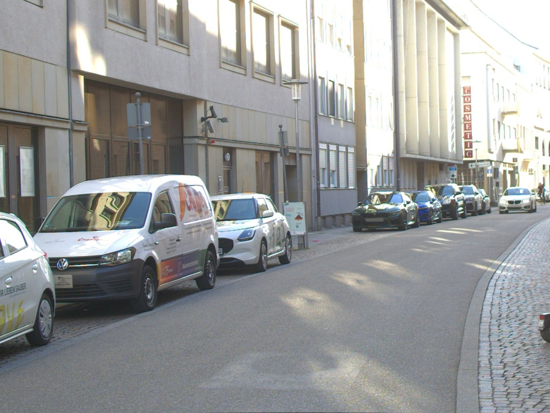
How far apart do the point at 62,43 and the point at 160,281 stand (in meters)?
7.80

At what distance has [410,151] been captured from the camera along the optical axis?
57978 millimetres

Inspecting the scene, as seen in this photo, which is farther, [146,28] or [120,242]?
[146,28]

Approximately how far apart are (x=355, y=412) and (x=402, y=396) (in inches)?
26.4

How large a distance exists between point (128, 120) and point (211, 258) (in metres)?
9.02

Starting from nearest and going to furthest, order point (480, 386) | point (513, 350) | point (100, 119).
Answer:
point (480, 386) < point (513, 350) < point (100, 119)

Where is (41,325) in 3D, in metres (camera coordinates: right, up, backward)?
(-2.37, -1.20, -11.99)

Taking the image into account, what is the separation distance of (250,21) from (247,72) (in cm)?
172

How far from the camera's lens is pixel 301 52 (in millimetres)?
39683

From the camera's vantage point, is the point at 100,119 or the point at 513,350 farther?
the point at 100,119

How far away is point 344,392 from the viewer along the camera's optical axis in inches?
352

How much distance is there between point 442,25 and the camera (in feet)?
224

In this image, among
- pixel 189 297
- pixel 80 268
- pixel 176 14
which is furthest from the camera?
pixel 176 14

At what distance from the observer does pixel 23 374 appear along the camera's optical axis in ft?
33.8

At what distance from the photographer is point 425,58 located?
6143cm

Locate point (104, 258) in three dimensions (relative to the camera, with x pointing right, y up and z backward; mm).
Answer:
(-2140, -642, -14795)

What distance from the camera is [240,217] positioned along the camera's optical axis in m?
22.3

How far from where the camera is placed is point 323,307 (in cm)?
1480

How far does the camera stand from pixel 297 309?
14722 mm

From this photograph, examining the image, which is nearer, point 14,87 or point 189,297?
point 189,297

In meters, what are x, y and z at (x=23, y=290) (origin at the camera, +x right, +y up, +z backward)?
(-2.44, -0.81, -11.47)

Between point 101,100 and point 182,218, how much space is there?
940 cm

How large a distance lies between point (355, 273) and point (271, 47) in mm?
17207
